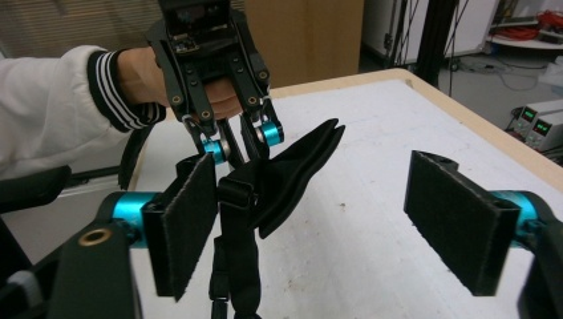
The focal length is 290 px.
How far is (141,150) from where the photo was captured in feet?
1.556

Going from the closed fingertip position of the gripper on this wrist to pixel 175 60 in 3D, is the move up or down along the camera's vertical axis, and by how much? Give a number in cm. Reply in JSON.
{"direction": "up", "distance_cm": 7.4}

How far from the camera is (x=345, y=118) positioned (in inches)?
19.70

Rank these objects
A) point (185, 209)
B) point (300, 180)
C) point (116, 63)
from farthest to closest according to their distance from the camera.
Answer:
point (116, 63) → point (300, 180) → point (185, 209)

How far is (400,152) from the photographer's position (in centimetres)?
41.6

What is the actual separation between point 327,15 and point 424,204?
1.939 m

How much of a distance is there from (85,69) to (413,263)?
0.373m

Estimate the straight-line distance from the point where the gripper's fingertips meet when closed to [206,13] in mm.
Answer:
144

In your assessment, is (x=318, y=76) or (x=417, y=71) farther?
(x=318, y=76)

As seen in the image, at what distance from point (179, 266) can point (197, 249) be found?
0.037ft

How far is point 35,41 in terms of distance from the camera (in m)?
2.093

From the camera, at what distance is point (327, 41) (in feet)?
6.181

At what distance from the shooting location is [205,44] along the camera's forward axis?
0.655 ft

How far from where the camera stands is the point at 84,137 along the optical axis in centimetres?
31.2

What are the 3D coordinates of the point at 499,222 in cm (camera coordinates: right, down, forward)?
(5.0, 1.5, 6.6)

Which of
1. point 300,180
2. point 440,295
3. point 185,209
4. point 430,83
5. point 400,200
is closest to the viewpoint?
point 185,209

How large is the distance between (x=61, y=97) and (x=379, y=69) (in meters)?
2.174

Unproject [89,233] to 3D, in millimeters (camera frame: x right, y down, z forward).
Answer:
(-43, 17, 64)

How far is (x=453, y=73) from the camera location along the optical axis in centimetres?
218.8

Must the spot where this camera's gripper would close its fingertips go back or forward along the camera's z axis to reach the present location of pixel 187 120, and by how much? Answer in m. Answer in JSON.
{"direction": "forward", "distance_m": 0.071}

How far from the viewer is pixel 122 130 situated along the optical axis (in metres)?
0.319

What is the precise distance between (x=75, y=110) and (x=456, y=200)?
343 mm

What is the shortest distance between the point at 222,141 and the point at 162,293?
0.114 meters

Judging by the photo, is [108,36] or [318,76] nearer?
[318,76]

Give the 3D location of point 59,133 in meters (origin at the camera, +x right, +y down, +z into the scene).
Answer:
(-0.238, -0.027, 0.306)

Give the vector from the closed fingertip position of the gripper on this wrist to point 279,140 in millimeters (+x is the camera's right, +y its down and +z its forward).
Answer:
(-10, -18, 74)

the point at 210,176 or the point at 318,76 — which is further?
the point at 318,76
